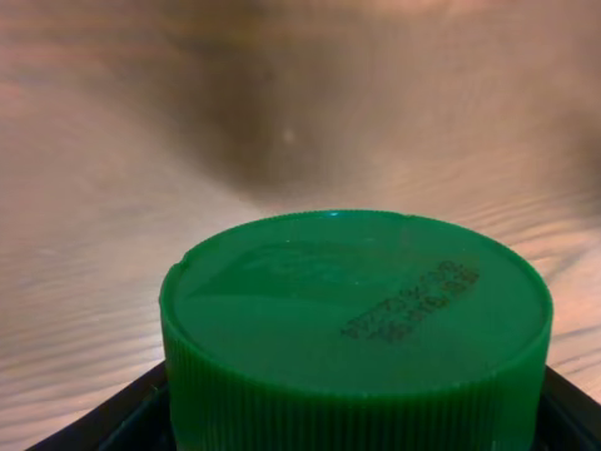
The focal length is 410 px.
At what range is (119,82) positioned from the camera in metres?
0.226

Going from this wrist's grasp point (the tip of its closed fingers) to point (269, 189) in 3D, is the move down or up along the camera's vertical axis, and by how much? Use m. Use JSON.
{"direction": "up", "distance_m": 0.055}

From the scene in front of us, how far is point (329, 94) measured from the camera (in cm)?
24.1

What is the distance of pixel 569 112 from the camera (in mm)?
263

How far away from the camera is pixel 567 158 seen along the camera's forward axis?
0.267 meters

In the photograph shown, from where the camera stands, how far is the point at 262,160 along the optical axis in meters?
0.240

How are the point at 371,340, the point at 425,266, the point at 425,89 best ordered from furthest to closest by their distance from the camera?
the point at 425,89 → the point at 425,266 → the point at 371,340

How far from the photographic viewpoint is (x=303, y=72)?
0.237m

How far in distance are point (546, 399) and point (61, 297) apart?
24.1 cm

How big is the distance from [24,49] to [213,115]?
95 mm

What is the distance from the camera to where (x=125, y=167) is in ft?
0.758

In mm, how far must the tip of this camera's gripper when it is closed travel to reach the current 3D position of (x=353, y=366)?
39

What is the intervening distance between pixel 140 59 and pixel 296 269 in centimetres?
19.0

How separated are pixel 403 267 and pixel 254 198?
0.546 ft

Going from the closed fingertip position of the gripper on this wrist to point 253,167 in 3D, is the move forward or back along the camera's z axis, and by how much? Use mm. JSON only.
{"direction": "forward", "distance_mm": 145}

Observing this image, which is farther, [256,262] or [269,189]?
[269,189]

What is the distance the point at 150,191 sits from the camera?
23.4 centimetres

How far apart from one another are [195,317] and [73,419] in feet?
0.736

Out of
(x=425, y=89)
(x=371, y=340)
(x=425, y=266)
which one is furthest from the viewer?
(x=425, y=89)

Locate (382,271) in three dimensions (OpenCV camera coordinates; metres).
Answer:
(0.017, 0.009, 0.083)

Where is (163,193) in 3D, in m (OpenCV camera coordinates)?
(-0.075, -0.018, 0.235)

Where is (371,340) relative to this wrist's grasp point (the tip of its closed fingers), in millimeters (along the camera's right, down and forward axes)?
(2, -16, -31)

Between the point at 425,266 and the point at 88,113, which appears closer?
the point at 425,266

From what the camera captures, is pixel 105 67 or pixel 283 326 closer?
pixel 283 326

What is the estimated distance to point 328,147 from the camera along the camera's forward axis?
24.4 centimetres

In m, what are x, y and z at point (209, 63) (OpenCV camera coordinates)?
(-0.049, -0.090, 0.230)
